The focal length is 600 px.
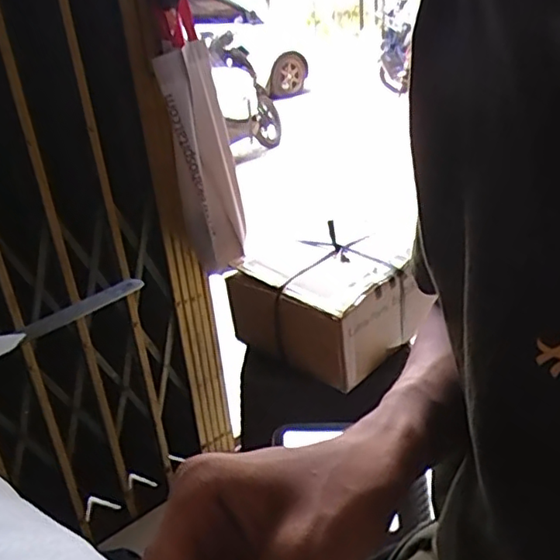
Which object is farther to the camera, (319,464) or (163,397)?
(163,397)

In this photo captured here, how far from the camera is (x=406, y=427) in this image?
262 millimetres

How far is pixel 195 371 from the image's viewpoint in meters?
1.300

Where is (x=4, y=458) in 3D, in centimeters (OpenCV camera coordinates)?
(-46.5, 30.0, 100.6)

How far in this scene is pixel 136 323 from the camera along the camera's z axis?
1148 millimetres

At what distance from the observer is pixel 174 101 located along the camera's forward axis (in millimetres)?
935

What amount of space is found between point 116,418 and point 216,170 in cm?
54.3

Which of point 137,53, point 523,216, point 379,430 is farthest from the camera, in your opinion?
point 523,216

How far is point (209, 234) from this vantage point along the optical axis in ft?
3.341

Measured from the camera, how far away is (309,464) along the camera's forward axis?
0.231 meters

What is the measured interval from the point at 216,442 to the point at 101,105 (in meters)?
0.786

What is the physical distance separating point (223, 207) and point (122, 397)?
17.45 inches

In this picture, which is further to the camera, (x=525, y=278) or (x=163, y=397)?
(x=525, y=278)

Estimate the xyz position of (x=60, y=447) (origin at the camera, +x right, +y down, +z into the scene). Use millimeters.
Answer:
(-422, 324, 1148)

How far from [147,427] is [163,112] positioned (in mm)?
643

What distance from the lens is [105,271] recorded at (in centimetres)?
108.3

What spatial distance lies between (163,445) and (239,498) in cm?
114.7

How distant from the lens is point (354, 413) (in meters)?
0.938

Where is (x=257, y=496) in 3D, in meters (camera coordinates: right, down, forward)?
(-0.008, 0.079, 0.217)

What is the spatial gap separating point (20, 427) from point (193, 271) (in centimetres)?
43.6

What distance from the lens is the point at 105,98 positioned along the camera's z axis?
1.031m

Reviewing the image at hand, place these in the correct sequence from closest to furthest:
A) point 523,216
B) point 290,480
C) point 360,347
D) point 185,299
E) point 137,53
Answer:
1. point 290,480
2. point 360,347
3. point 137,53
4. point 185,299
5. point 523,216
